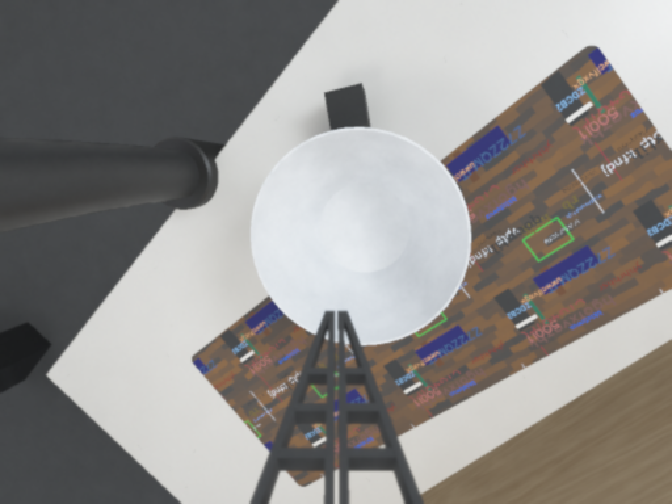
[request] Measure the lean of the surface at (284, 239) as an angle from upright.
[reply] 29 degrees.
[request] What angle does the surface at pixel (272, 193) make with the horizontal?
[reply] 67 degrees.
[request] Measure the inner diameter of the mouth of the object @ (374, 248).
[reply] 21 centimeters.
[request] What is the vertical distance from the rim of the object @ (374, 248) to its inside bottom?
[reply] 9 centimeters.
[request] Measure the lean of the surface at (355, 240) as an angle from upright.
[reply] 90 degrees.
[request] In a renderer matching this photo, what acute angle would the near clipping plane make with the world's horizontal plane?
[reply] 17 degrees.
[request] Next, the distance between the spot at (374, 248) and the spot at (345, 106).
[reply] 16 centimeters.
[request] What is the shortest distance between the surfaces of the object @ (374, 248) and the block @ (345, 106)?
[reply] 3 centimeters.
